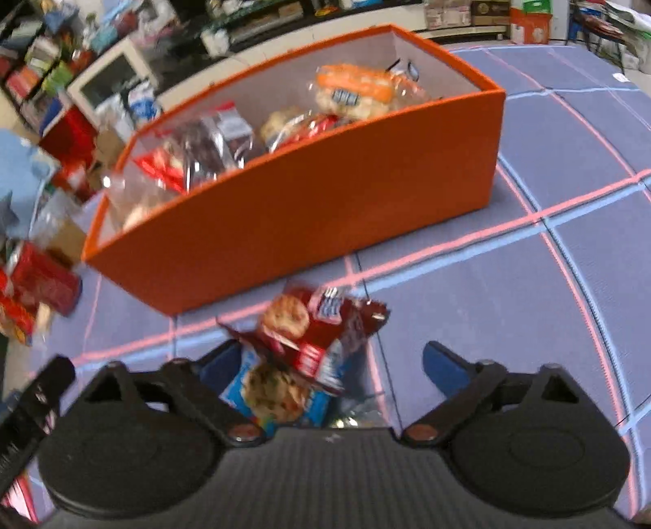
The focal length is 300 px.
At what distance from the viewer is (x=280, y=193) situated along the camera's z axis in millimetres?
158

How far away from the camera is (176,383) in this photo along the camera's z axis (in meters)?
0.073

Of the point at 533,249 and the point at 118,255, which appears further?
the point at 533,249

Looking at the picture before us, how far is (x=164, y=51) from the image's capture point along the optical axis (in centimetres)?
103.1

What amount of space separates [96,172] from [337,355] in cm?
157.6

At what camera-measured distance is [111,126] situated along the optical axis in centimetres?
113.0

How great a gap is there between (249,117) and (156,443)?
297 millimetres

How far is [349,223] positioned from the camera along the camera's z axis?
19.2 cm

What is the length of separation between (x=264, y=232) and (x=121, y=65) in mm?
1671

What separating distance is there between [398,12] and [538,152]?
4.433 feet

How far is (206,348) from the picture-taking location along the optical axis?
0.212 meters

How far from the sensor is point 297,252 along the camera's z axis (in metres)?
0.204

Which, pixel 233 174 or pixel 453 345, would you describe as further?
pixel 453 345

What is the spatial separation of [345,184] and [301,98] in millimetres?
166

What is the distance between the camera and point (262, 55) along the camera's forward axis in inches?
43.15

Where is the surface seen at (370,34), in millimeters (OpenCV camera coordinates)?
(33, -223, 221)

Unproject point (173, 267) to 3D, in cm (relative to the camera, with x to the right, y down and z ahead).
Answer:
(-10.9, -0.2, 18.4)

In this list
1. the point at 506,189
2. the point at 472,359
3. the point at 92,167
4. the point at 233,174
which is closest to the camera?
the point at 233,174

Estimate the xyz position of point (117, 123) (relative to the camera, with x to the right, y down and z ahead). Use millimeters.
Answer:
(-1142, -769, 1141)

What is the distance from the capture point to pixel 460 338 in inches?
6.76

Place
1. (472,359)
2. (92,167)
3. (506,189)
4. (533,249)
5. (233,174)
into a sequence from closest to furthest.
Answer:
(233,174), (472,359), (533,249), (506,189), (92,167)

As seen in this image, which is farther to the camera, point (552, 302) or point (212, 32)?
point (212, 32)

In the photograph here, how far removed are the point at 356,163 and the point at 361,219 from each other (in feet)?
0.152
